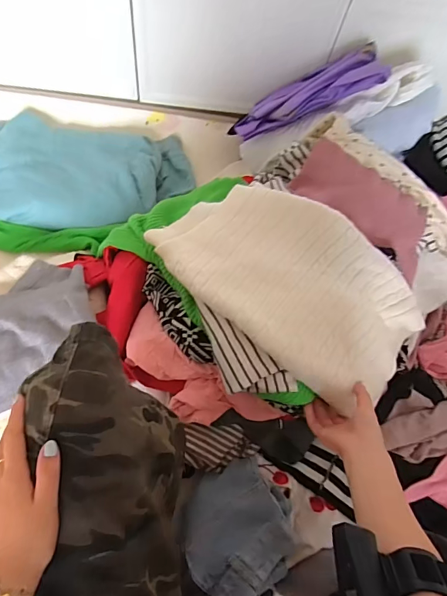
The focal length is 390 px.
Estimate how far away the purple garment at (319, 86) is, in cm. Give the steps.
Edges: (228, 134), (378, 61)
Real size ≈ 33.1 cm
Apparent size = sqrt((378 - 228)^2 + (134 - 61)^2) = 167 px
Depth = focal length * real size / apparent size = 390 * 33.1 / 167 = 77.3 cm
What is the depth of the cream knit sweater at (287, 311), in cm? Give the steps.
Edges: (232, 189), (375, 403)
Real size ≈ 39.3 cm
Apparent size = sqrt((375 - 232)^2 + (403 - 189)^2) = 257 px
Depth = focal length * real size / apparent size = 390 * 39.3 / 257 = 59.6 cm
